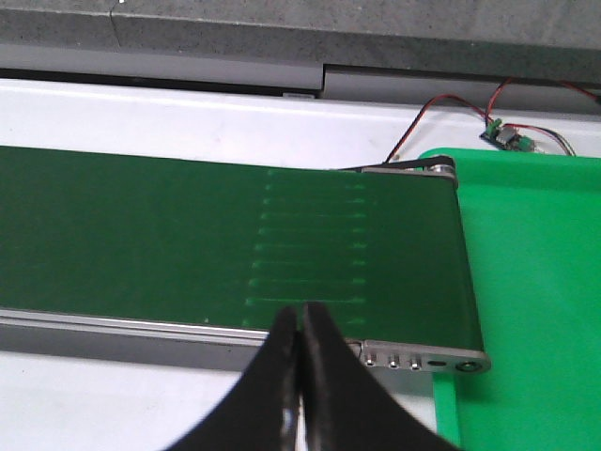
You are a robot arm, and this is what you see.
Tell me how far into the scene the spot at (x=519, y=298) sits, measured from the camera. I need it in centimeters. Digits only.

39

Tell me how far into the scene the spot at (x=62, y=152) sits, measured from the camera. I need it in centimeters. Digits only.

40

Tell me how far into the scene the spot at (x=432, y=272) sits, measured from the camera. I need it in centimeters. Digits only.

33

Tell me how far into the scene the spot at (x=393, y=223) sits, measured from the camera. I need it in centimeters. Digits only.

36

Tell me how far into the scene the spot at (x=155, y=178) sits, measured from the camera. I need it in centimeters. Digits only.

38

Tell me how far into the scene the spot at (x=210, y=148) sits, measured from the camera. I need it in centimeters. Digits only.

50

